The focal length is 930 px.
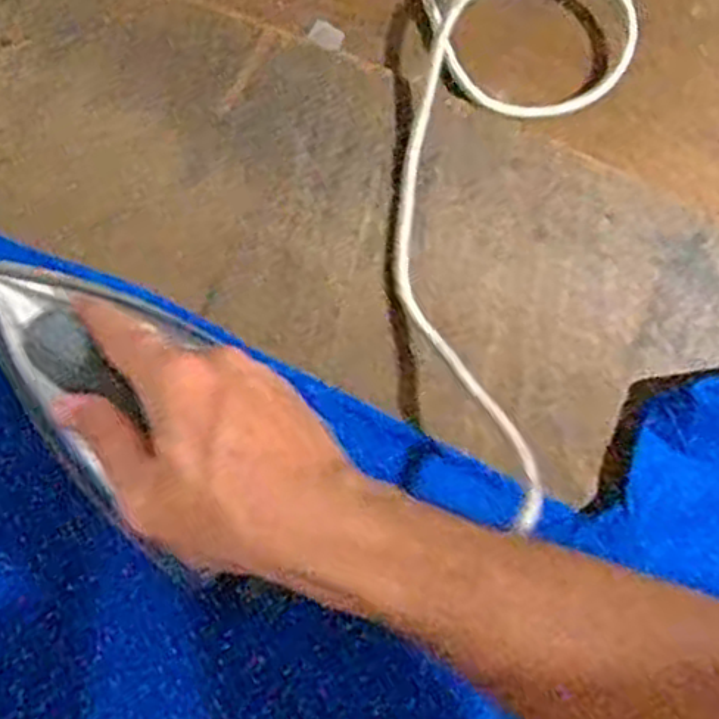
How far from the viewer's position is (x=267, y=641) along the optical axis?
0.532 m

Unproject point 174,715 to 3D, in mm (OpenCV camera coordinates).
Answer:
(-102, 187, 527)

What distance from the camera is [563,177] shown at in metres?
0.536

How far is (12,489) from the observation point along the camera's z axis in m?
0.518

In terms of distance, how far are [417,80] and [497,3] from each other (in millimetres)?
65

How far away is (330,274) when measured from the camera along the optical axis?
20.32 inches

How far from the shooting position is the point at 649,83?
54.7 centimetres

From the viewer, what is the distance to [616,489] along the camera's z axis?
52.5 cm

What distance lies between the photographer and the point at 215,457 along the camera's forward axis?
35.6 centimetres

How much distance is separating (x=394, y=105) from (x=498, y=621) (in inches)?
11.61

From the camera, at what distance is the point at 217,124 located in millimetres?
508

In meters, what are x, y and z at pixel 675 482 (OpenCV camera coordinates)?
(0.158, 0.058, 0.526)

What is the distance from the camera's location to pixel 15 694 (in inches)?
20.26

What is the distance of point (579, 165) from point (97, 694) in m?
0.392

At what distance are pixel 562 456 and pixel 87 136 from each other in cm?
30.9

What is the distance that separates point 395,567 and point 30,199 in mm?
292

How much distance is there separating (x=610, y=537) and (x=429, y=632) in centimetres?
20.5

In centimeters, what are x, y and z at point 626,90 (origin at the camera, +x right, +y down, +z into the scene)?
(15.0, -15.5, 54.4)
